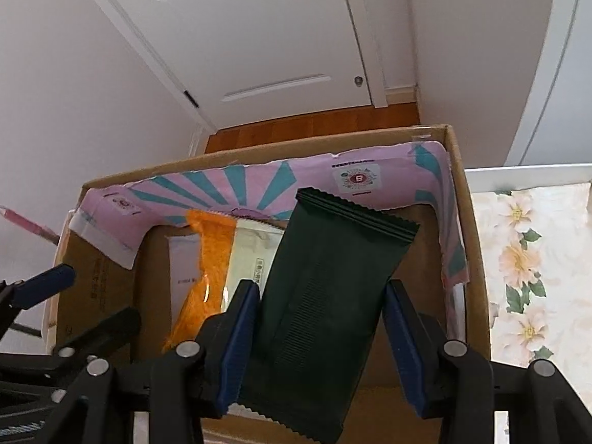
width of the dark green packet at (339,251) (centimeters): 4.3
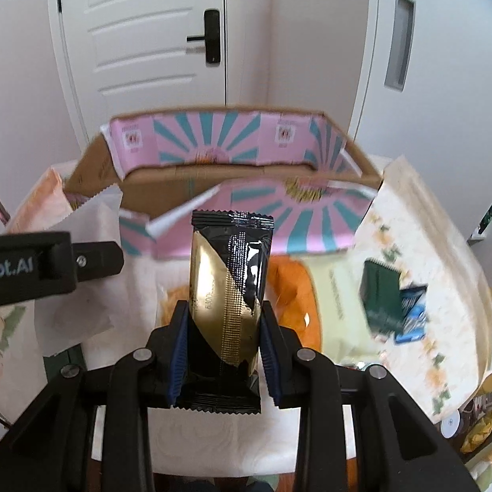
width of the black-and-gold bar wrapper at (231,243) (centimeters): 3.1
